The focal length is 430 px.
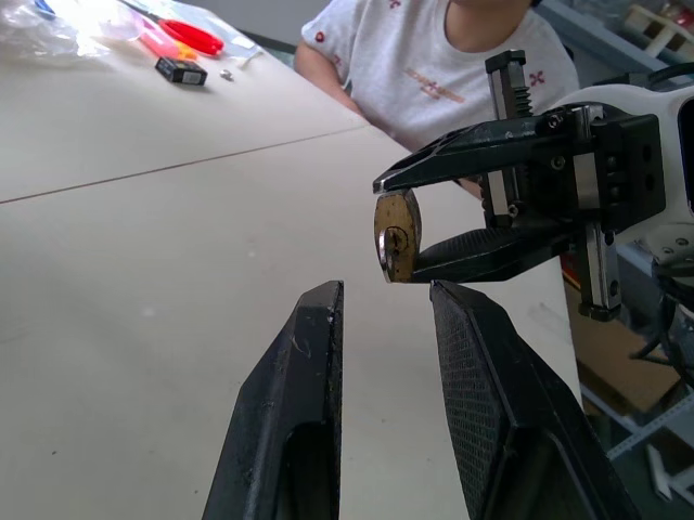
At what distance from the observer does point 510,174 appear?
6.49 inches

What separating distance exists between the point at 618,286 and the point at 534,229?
3.5 centimetres

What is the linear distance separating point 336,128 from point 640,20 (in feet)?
3.819

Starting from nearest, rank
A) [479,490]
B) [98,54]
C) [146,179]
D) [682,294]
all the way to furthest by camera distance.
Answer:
[479,490] → [682,294] → [146,179] → [98,54]

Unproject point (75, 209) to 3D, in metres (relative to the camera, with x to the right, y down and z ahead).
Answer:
(-0.142, -0.028, 0.222)

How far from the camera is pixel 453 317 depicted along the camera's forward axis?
0.083 meters

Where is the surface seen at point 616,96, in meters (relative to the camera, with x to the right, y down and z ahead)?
(0.100, -0.062, 0.157)

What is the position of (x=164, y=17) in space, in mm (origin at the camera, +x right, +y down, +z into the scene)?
(-225, -304, 523)

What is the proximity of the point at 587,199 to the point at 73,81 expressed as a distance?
359 millimetres

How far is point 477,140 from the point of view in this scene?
0.440 ft

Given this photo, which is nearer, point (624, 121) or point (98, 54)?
point (624, 121)

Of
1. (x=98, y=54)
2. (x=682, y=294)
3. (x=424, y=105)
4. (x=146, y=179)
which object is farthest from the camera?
(x=424, y=105)

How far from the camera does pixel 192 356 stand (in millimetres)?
190

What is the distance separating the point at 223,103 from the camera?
0.438m

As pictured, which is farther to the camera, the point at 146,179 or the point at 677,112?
the point at 146,179

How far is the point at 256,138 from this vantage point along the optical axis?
0.413 m

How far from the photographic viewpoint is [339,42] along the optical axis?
0.791 m

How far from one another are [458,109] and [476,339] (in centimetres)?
75.9

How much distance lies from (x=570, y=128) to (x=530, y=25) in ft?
2.309

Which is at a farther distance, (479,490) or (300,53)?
(300,53)

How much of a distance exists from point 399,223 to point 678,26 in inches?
58.12

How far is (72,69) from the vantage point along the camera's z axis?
33.3 centimetres

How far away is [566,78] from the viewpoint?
0.745m
